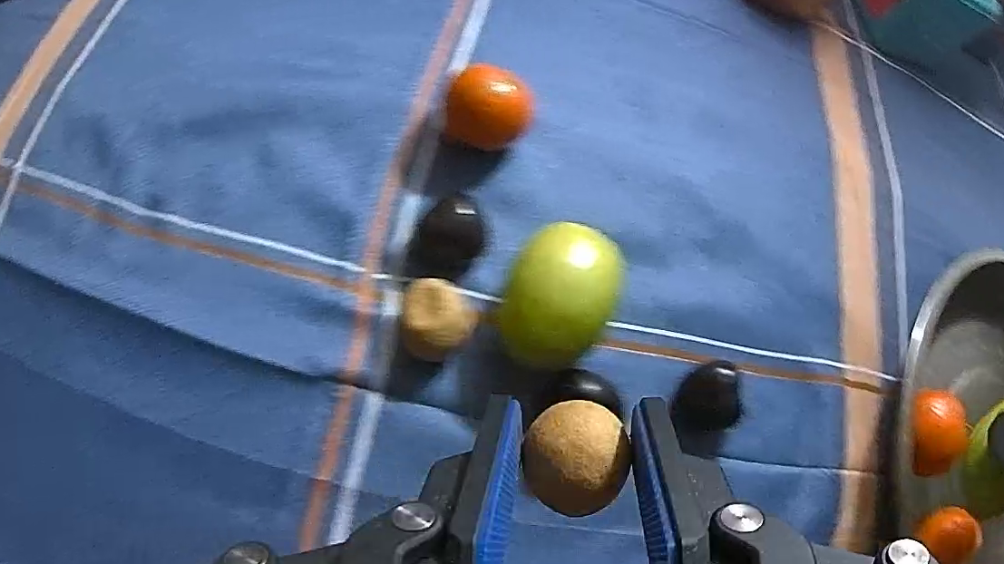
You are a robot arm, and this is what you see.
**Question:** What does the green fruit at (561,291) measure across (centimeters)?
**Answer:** 3.4 cm.

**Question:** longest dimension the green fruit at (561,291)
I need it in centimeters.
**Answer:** 4.9 cm.

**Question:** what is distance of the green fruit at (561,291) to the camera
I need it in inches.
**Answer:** 6.8 in.

